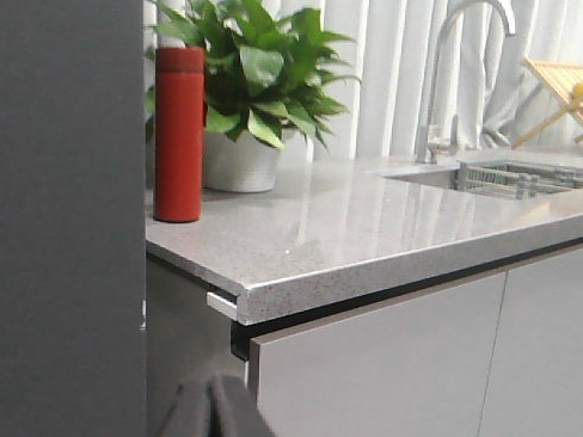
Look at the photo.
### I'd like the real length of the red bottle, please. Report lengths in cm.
approx. 23.4cm

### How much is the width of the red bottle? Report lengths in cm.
approx. 6.4cm

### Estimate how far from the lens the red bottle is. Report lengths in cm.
approx. 76.1cm

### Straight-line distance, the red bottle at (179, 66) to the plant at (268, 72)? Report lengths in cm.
approx. 22.0cm

